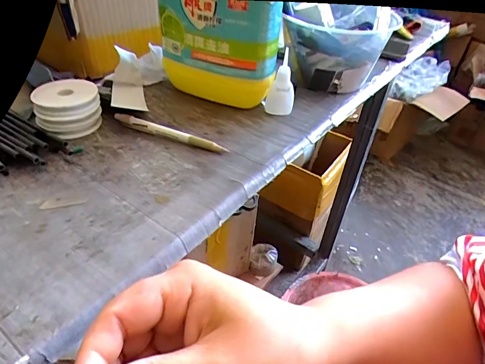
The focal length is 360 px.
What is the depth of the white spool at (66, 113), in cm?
39.4
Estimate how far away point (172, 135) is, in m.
0.392
